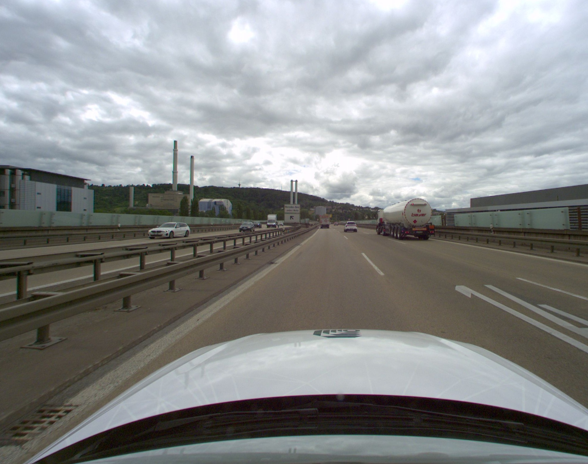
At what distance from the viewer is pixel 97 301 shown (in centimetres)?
412

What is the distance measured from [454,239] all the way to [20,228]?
29.1m

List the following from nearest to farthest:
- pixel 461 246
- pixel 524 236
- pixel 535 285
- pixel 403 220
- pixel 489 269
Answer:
pixel 535 285 < pixel 489 269 < pixel 524 236 < pixel 461 246 < pixel 403 220

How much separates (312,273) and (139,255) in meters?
4.62

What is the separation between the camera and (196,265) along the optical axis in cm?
688

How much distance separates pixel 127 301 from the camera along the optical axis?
5.31m

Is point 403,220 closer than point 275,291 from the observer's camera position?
No

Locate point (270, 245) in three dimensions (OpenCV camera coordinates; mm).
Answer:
(-1128, 697, 15829)

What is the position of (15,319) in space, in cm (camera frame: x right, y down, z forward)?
(-267, 84, 323)

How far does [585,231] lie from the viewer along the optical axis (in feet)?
34.3

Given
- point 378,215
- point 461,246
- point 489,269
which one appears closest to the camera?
point 489,269

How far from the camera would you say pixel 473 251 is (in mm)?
13289

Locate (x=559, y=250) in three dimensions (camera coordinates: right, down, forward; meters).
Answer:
(12.27, 0.88, 11.64)

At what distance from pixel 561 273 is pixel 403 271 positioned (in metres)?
4.42

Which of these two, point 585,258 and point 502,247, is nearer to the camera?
point 585,258

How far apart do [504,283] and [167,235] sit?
85.7 ft

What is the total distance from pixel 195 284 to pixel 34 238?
17.7 meters

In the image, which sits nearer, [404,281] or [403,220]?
[404,281]

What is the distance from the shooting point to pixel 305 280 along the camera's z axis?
25.5 ft

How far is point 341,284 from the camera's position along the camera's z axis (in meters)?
6.99

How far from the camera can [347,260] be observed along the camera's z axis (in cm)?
1145

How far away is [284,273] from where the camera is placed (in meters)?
8.85

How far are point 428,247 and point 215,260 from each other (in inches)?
510
